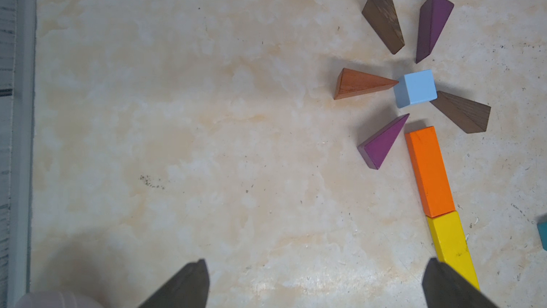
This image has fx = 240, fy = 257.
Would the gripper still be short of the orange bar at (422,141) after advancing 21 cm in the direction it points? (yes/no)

no

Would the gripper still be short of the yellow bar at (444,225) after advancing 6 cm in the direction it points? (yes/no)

yes

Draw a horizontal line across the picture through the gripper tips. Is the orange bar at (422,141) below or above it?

above

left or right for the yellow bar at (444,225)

right

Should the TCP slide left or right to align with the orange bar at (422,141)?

right

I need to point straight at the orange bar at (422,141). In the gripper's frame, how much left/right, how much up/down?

12.1 cm to the right / 3.8 cm down

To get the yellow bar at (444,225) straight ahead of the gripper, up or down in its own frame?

down

